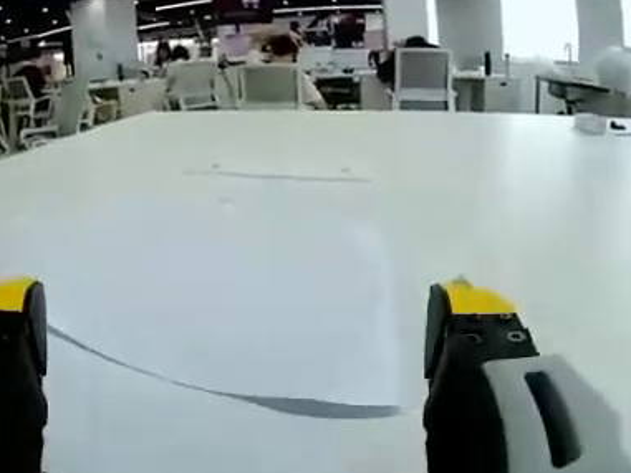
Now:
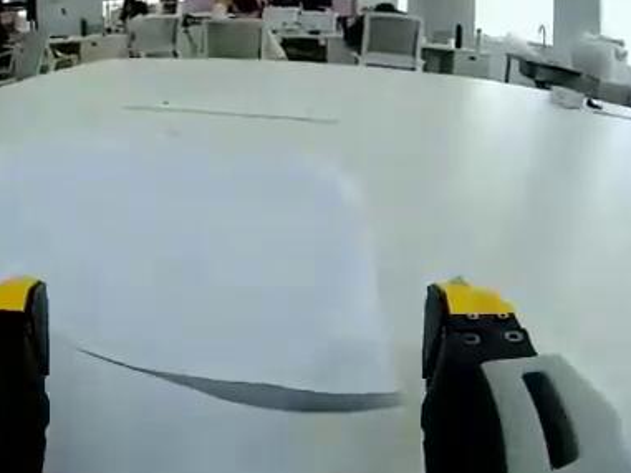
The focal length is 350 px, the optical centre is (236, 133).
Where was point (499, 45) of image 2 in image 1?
[527, 67]
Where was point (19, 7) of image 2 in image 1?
[55, 50]
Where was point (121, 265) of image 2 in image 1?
[196, 320]
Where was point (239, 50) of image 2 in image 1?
[276, 94]
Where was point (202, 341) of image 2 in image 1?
[262, 374]
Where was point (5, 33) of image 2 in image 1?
[42, 78]
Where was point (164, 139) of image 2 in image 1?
[218, 205]
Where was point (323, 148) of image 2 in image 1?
[357, 208]
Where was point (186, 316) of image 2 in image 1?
[249, 357]
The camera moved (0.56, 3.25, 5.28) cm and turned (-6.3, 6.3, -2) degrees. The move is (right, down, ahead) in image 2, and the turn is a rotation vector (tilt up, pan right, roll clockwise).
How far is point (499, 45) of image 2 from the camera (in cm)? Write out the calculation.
Same point in image 1: (527, 67)
Lens distortion: too large to triangulate
Estimated depth ≈ 252.4 cm
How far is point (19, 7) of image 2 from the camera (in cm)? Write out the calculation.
Same point in image 1: (55, 50)
Lens distortion: too large to triangulate
Estimated depth ≈ 501.3 cm
